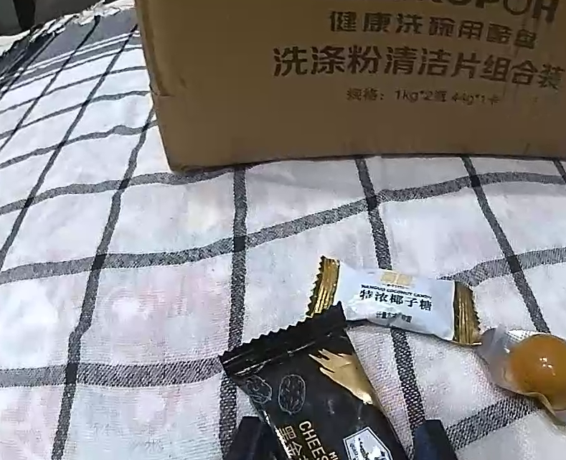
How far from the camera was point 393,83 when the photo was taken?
7.12 inches

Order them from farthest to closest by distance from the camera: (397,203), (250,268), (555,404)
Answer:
1. (397,203)
2. (250,268)
3. (555,404)

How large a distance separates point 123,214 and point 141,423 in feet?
0.335

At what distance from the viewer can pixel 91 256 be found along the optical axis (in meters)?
0.178

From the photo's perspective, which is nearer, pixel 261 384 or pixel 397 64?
pixel 261 384

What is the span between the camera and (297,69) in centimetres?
17.5

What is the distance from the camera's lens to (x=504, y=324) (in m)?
0.141

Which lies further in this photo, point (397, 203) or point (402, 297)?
point (397, 203)

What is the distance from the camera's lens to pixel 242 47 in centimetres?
16.6

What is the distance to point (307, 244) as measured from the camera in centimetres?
17.4

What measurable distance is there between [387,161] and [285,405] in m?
0.135

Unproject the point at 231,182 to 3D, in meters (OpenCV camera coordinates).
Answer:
(-0.024, -0.022, 0.203)

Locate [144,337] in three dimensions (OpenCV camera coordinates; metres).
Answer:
(-0.050, 0.036, 0.147)

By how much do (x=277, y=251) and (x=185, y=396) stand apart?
0.219ft

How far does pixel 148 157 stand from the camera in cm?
22.7

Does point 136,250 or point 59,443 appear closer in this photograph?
point 59,443

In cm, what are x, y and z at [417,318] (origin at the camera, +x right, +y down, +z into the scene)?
(4.4, 2.8, 13.6)

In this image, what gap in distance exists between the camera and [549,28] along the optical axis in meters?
0.155

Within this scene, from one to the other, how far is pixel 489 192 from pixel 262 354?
5.26 inches

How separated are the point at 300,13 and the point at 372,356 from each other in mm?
129

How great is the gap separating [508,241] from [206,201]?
0.133 meters

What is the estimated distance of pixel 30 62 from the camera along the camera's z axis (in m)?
0.403

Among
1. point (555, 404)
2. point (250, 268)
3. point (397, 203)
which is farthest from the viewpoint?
point (397, 203)
